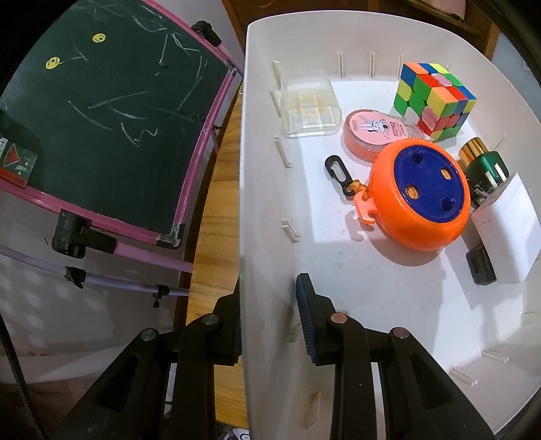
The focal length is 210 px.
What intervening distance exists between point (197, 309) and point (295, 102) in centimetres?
20.9

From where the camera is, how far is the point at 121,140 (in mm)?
245

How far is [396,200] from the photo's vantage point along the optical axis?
0.100 meters

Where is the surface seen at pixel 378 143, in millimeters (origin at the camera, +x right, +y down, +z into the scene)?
(80, -62, 131)

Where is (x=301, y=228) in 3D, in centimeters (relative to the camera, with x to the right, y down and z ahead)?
(2.1, 0.2, 14.3)

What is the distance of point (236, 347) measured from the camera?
0.222ft

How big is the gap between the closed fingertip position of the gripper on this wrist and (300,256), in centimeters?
2.6

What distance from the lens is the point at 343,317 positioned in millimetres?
79

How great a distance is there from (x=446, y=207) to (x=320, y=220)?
0.285 ft

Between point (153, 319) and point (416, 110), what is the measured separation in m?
0.888

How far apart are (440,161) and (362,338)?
0.394 ft

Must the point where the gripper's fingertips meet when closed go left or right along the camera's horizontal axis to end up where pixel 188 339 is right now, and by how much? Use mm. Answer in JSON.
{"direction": "left", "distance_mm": 30}

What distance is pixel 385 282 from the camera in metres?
0.119

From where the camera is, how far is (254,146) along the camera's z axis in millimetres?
86

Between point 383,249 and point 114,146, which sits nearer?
point 383,249

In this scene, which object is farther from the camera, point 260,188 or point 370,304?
point 370,304

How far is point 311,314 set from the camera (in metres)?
0.084

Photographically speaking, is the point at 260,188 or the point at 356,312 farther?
the point at 356,312

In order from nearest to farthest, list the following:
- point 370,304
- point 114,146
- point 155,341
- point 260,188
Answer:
point 155,341 < point 260,188 < point 370,304 < point 114,146

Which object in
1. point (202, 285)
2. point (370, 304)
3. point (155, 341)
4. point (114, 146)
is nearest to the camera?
point (155, 341)

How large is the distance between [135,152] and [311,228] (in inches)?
11.90

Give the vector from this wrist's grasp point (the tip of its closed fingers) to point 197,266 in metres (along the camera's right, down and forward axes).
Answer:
(-0.058, -0.003, 0.024)

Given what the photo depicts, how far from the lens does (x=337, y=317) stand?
0.258 feet

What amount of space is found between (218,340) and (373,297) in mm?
100

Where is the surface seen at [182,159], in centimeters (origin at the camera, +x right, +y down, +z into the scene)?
(-16.4, -12.3, 34.7)

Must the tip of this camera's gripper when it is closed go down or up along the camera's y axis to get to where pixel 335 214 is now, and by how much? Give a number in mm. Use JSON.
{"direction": "up", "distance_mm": 43}

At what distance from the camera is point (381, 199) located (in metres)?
0.108
